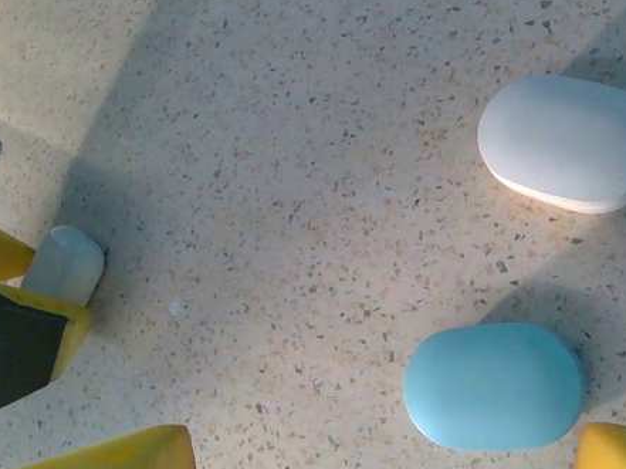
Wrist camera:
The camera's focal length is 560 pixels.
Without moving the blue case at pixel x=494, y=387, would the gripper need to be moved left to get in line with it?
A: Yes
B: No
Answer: B
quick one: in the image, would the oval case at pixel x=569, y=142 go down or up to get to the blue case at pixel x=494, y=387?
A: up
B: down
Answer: B
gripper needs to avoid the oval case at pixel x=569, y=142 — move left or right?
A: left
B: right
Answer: A
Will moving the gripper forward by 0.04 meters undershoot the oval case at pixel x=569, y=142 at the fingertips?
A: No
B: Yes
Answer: B
